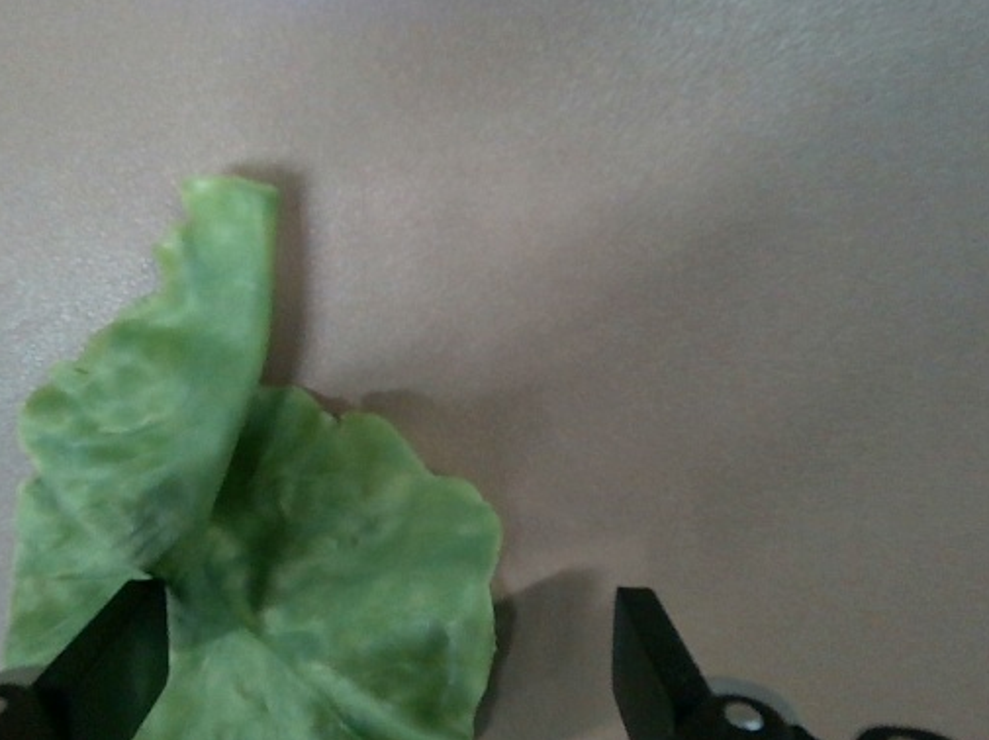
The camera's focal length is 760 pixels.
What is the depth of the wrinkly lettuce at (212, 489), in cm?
15.1
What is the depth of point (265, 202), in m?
0.134
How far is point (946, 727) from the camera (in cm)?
16.3
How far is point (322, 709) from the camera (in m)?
0.161
